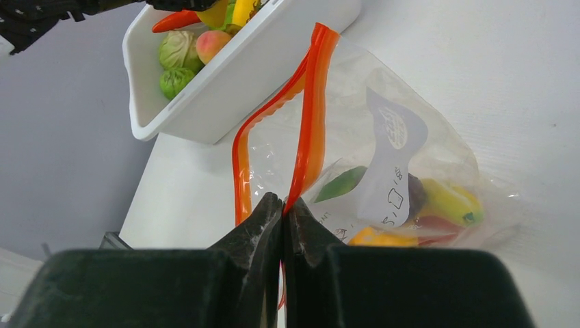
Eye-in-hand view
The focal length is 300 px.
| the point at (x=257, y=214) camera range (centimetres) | 11.2 |
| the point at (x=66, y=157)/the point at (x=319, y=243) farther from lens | point at (x=66, y=157) |
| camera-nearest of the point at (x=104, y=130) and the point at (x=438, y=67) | point at (x=438, y=67) |
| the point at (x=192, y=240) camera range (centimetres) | 54.4 |
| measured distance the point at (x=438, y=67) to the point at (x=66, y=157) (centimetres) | 72.4 |
